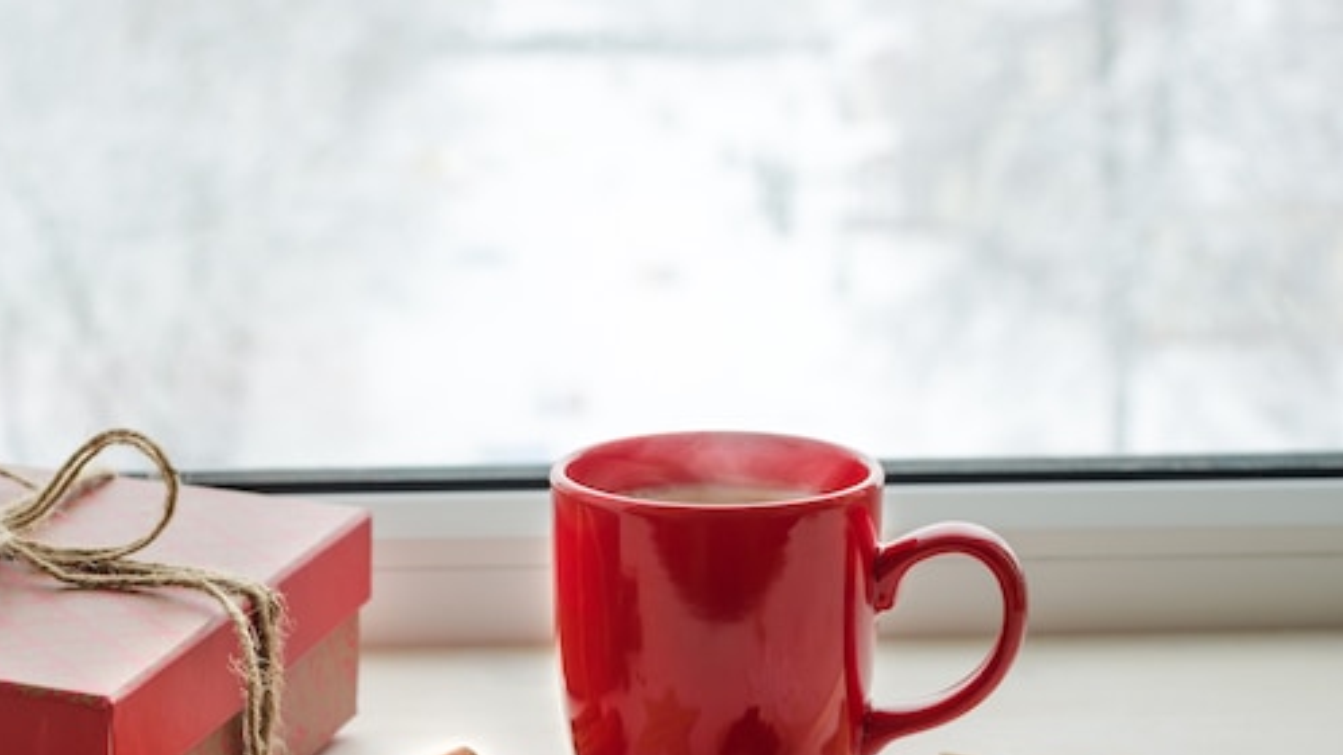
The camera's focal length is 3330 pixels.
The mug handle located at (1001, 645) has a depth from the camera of 824 millimeters.
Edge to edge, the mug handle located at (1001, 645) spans 37 millimeters.
